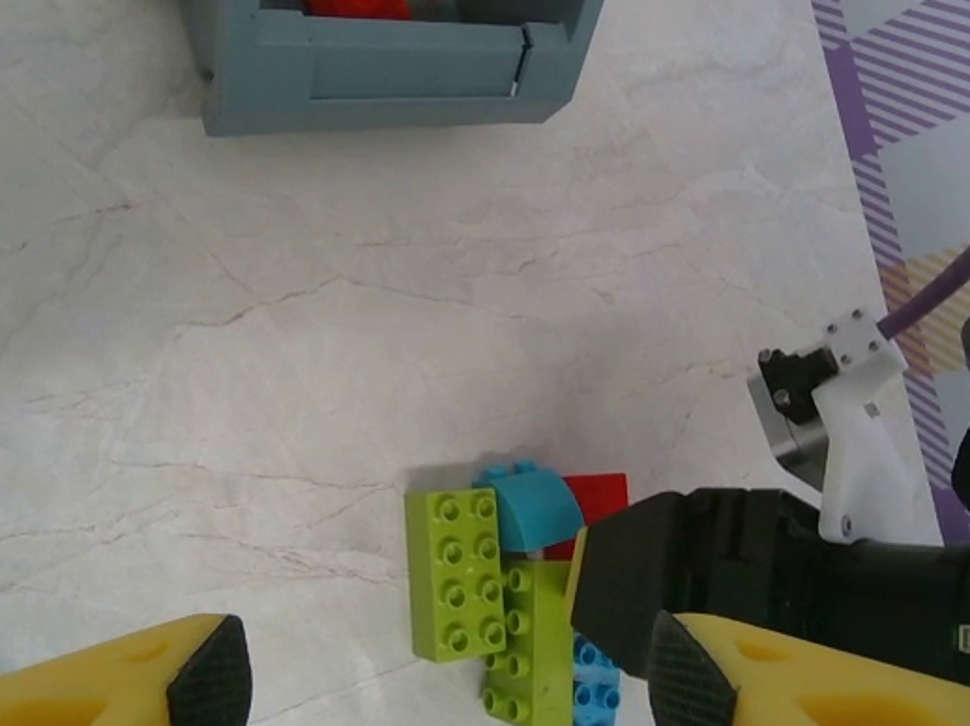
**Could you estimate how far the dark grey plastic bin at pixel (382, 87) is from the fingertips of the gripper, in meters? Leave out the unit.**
0.220

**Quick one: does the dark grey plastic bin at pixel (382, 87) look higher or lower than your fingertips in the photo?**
higher

